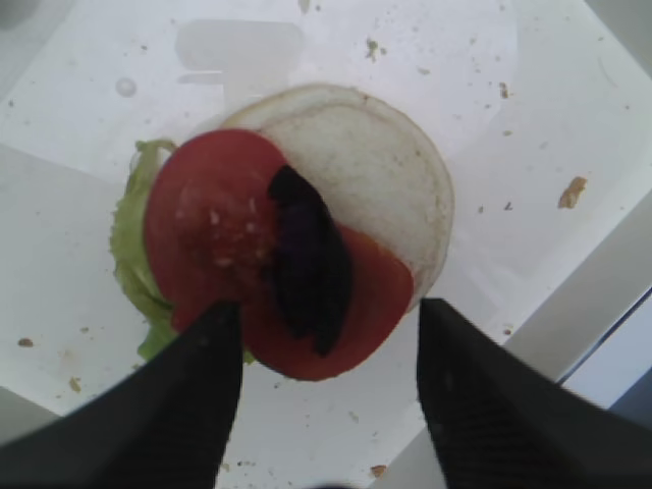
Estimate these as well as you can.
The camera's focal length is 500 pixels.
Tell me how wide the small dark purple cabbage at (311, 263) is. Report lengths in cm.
2.5 cm

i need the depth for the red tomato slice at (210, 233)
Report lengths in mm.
143 mm

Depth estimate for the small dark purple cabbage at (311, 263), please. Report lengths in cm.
13.8 cm

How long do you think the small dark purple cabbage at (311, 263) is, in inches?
2.0 in

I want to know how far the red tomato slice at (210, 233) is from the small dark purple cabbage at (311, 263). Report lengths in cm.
3.1 cm

